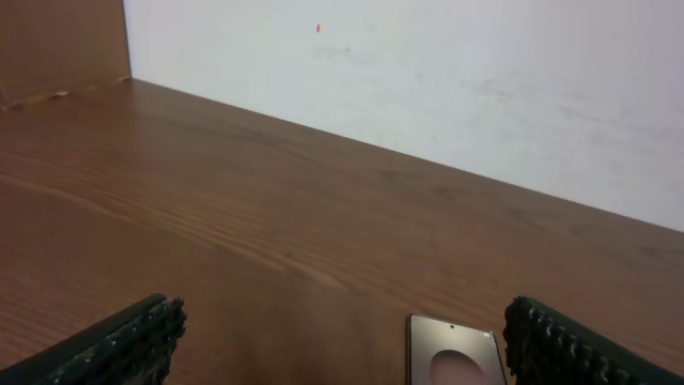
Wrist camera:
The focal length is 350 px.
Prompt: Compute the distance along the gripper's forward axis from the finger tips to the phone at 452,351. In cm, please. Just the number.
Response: 12.5

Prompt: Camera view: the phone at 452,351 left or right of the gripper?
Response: right

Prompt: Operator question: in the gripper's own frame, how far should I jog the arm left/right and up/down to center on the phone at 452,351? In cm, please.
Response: right: 8.8; down: 16.8

